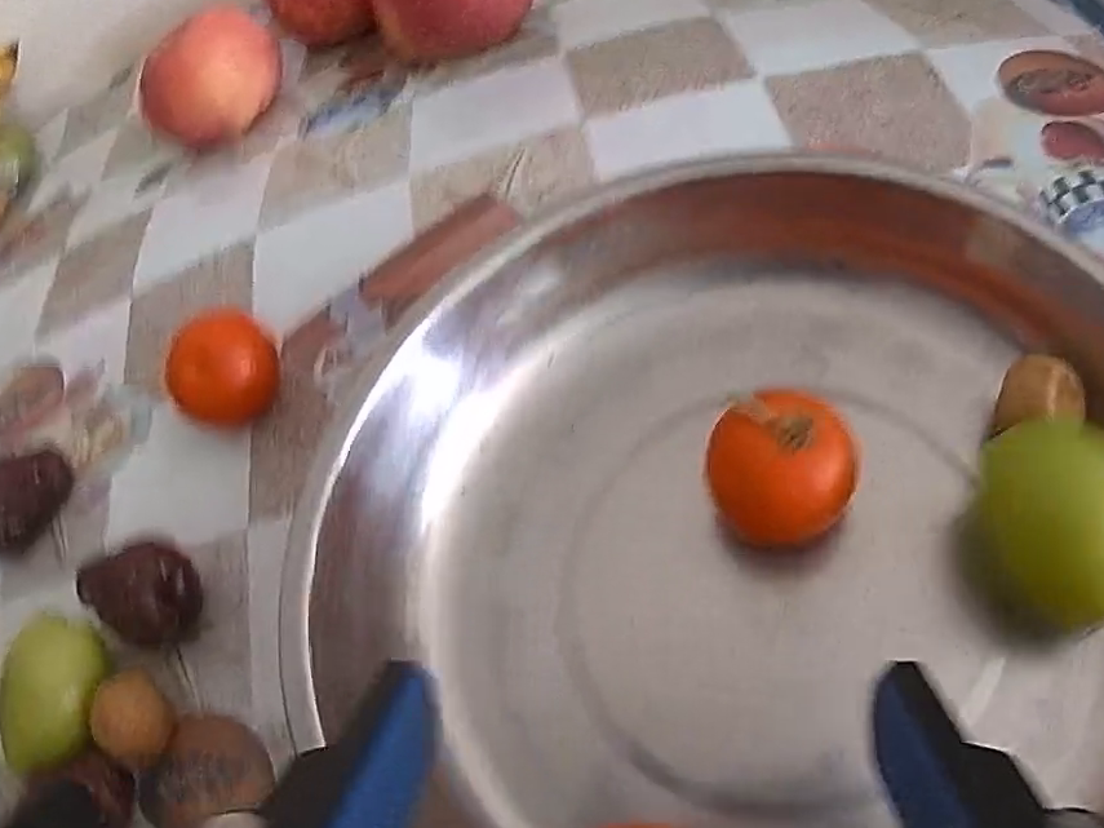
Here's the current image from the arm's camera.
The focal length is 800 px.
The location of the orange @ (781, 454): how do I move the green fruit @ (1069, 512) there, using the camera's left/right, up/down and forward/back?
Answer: 61mm left, 13mm up, 19mm forward
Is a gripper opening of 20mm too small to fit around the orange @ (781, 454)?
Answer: yes
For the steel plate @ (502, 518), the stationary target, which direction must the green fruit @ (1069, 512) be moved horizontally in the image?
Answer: left
